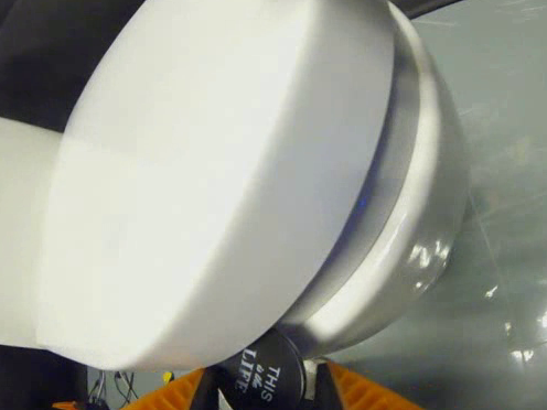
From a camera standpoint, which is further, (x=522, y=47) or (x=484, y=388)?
(x=522, y=47)

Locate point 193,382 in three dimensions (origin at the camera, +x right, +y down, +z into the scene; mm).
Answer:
(-31, 79, 122)

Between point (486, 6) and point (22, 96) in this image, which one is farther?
point (22, 96)

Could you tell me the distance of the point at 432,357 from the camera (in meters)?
0.368

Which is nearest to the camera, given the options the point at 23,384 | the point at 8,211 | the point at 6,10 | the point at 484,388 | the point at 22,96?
the point at 484,388

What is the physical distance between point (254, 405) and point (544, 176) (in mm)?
397

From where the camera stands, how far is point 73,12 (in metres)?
0.463

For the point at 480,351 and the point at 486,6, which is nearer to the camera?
the point at 480,351

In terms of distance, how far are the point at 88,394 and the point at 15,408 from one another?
0.319m

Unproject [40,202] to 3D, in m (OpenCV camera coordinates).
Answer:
(-0.291, -0.007, 0.385)

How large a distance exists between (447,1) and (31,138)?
2.278 ft

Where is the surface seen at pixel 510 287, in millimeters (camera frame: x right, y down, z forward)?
(262, 101, 328)

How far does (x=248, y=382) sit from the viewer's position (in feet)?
0.418

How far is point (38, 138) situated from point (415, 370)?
595 mm

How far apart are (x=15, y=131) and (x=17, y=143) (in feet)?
0.069

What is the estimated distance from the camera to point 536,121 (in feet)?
1.122

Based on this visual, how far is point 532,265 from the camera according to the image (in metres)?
0.315

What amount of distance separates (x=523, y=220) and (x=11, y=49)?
2.840ft

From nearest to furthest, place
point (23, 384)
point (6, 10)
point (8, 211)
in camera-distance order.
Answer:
point (8, 211)
point (6, 10)
point (23, 384)

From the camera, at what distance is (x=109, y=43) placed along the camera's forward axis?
0.551m

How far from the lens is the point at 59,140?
42.1cm

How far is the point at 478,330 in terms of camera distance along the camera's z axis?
341mm

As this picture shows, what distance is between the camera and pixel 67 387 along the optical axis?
98.3 cm
